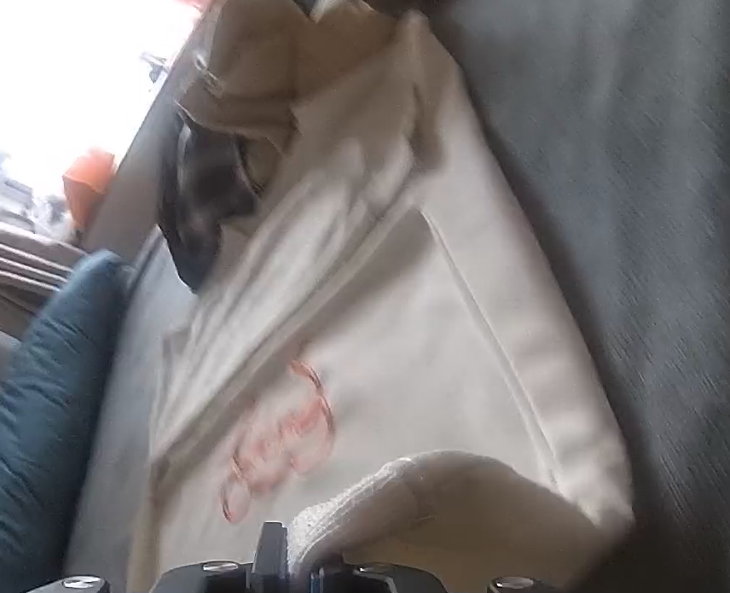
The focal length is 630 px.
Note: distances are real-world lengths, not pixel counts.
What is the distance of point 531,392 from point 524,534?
0.11 m

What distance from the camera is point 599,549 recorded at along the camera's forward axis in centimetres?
17.9

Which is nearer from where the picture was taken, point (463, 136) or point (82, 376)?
point (463, 136)

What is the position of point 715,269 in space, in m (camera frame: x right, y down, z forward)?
(0.124, -0.013, 0.202)

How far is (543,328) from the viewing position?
0.26 metres

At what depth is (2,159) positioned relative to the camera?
2500mm

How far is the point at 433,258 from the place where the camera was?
1.183ft

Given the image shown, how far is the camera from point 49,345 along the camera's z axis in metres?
1.15

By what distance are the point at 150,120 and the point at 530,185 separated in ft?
6.00

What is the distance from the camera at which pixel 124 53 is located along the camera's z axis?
7.765 ft

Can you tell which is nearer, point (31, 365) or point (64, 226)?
point (31, 365)

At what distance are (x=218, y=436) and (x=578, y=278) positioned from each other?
13.87 inches

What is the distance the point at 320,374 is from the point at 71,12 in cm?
249.3

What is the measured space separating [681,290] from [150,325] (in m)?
0.90

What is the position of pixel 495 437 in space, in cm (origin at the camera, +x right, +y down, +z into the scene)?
(5.6, 5.8, 26.2)

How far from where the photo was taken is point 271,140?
0.60 m

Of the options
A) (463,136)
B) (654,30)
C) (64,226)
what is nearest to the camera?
(654,30)

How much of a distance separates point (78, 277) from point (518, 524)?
1.32 meters

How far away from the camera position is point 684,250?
0.714 feet

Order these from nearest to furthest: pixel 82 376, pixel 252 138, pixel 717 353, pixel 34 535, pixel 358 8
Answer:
pixel 717 353, pixel 358 8, pixel 252 138, pixel 34 535, pixel 82 376

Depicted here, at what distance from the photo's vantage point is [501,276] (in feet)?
0.95

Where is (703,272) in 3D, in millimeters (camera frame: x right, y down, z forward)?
(121, -12, 206)

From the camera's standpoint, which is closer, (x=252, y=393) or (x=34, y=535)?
(x=252, y=393)
